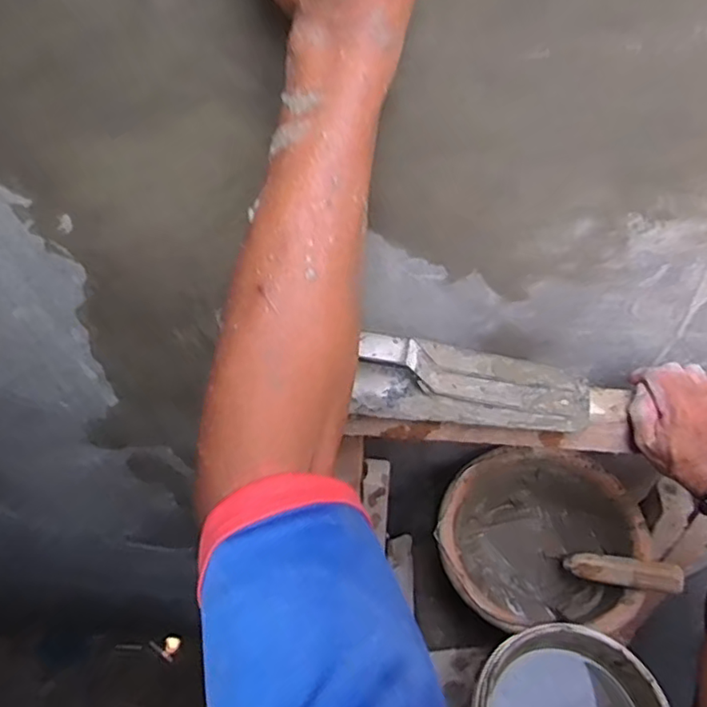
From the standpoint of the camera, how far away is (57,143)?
0.477 metres

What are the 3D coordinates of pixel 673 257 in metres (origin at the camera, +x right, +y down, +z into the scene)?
(0.273, -0.081, 0.520)

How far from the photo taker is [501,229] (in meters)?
0.506

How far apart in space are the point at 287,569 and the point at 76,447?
0.906 meters

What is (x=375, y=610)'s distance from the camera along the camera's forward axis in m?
0.244

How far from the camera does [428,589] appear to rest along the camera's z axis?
3.013ft

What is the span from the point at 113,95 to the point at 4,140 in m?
0.111

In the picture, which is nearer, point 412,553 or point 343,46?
point 343,46

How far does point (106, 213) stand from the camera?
1.785 ft

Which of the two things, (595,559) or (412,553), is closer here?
(595,559)

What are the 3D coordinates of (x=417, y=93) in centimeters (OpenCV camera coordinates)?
(4.3, -17.1, 40.3)

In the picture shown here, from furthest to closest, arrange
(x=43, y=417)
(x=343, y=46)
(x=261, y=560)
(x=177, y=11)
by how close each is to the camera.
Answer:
(x=43, y=417)
(x=177, y=11)
(x=343, y=46)
(x=261, y=560)

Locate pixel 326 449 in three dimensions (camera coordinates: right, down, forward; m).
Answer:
(-0.014, 0.049, 0.310)

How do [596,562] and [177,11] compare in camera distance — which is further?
[596,562]

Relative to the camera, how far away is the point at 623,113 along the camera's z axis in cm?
40.6

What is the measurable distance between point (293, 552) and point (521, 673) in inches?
22.66

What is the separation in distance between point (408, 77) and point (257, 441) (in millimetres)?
260

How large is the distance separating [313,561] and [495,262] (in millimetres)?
368

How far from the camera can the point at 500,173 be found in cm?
45.8

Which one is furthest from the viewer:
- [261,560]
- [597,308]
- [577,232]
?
[597,308]

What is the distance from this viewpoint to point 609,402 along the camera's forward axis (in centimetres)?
58.3

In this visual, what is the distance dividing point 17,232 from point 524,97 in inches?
18.10

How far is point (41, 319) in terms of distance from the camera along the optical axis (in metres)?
0.694
